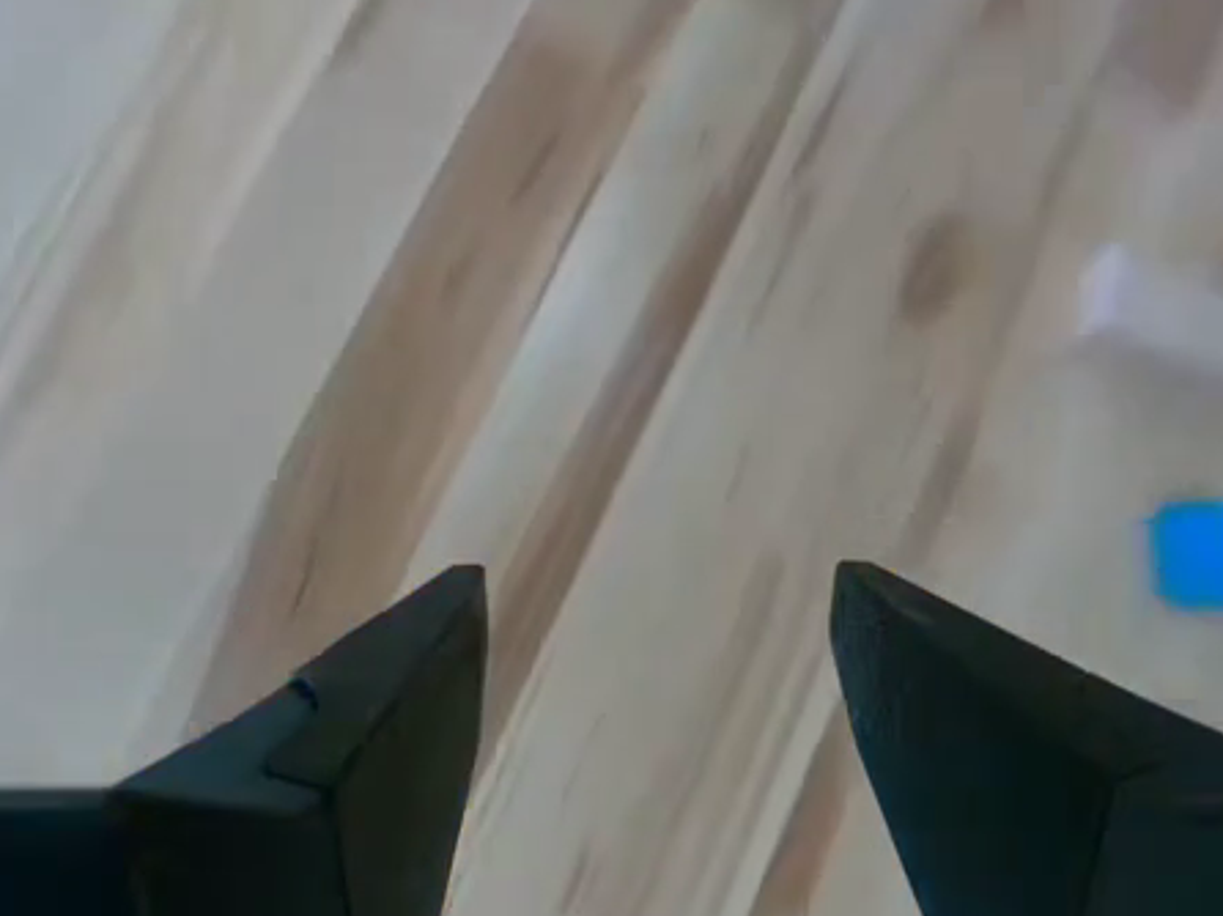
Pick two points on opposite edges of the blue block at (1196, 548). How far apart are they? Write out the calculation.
Real size ≈ 3.6 cm
Opposite edges: (1194, 501), (1200, 610)
Size in pixels = √((1200 − 1194)² + (610 − 501)²) = 109 px
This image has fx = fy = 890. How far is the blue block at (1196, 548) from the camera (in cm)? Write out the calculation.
Depth = focal length × real size ÷ size in pixels = 890 × 3.6 ÷ 109 = 29.4 cm
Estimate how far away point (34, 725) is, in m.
0.23
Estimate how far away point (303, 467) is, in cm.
24.7
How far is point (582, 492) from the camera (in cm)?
26.0
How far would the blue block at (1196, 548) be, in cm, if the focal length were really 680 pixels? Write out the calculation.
Depth = focal length × real size ÷ size in pixels = 680 × 3.6 ÷ 109 = 22.5 cm
